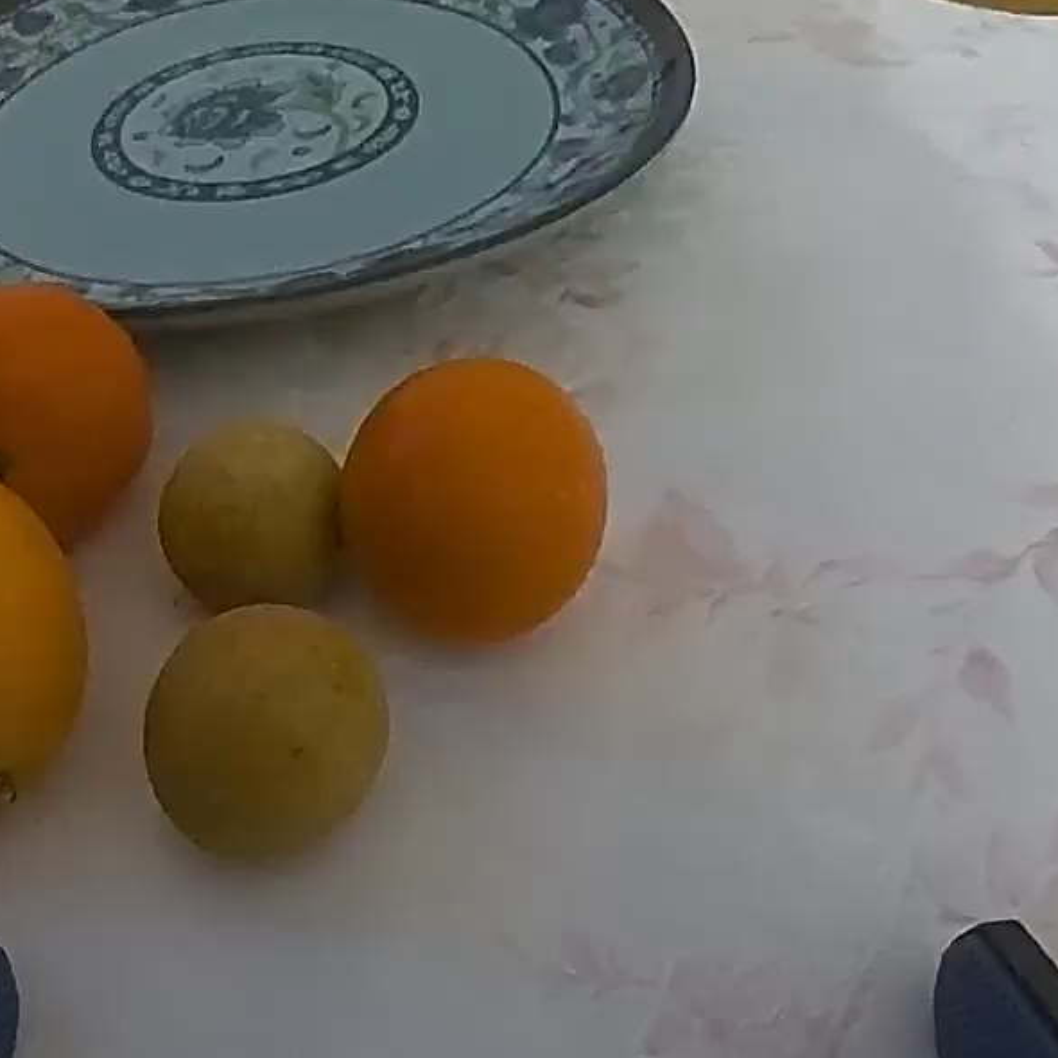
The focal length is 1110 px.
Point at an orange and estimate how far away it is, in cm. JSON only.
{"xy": [470, 508], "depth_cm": 11.9}
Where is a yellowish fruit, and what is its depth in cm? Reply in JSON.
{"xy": [271, 702], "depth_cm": 10.8}
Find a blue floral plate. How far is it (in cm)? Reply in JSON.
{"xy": [260, 112], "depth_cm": 20.6}
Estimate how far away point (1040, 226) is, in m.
0.19
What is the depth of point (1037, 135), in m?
0.22
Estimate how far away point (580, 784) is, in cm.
12.5
